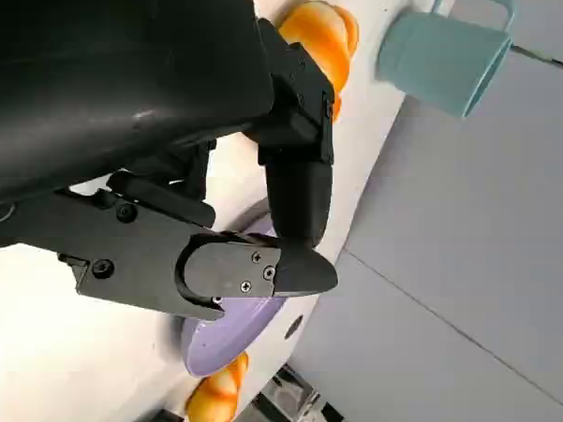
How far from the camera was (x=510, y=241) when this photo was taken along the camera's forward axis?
1.553 feet

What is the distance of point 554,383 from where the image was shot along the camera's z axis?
19.36 inches

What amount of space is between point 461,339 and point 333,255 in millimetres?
231

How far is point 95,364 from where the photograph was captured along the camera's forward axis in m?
0.247

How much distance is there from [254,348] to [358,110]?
38.4 centimetres

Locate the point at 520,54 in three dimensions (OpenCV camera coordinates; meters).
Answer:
(0.266, -0.175, 0.407)

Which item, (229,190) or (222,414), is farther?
(222,414)

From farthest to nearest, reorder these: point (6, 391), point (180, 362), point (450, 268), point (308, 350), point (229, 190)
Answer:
point (308, 350)
point (450, 268)
point (180, 362)
point (229, 190)
point (6, 391)

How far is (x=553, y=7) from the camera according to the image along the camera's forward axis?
1.249ft

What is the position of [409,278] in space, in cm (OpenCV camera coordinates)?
(20.1, 10.6, 57.9)

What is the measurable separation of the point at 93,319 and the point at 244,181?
0.441 feet

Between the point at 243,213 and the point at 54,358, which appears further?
the point at 243,213

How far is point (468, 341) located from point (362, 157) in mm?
327

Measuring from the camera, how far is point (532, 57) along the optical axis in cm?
40.2

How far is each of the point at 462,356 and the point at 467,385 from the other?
0.051 meters

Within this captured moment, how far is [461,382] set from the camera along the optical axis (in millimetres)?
579

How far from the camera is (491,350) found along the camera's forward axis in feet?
1.745

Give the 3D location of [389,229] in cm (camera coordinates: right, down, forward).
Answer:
(16.8, 2.9, 57.7)

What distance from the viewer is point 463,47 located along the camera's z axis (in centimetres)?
29.1

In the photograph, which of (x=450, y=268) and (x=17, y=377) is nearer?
(x=17, y=377)

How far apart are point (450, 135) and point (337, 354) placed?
467 mm

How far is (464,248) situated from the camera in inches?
20.18

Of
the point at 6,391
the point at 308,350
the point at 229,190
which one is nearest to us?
the point at 6,391
